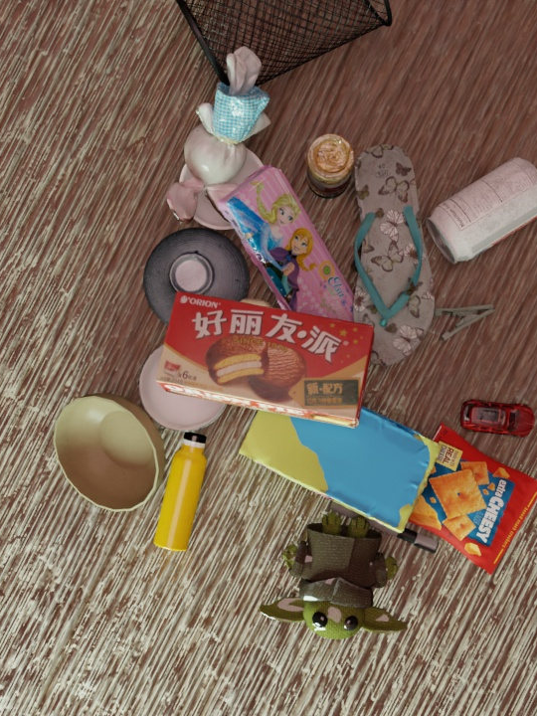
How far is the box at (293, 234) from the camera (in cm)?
109.8
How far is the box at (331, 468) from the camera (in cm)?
110.5
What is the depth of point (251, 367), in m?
1.03
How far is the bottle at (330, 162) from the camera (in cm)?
111.1
